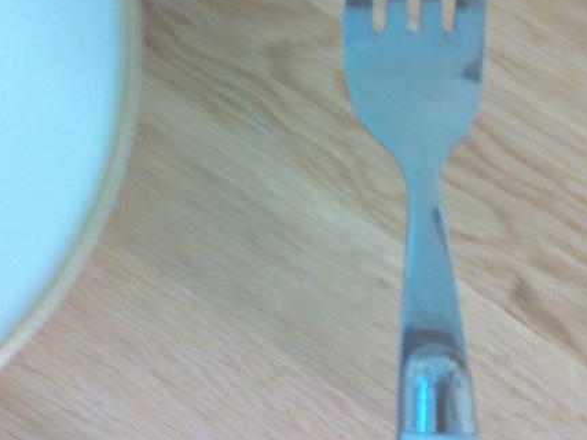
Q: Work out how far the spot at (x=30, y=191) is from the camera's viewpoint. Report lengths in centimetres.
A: approx. 22.9 cm
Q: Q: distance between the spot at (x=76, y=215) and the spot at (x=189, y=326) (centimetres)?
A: approx. 4.8 cm
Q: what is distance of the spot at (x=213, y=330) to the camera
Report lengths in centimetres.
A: approx. 25.0 cm
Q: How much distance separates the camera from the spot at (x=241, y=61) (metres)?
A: approx. 0.255 m
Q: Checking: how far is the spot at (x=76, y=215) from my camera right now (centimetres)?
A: approx. 22.9 cm
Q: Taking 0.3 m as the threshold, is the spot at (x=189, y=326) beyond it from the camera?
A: no
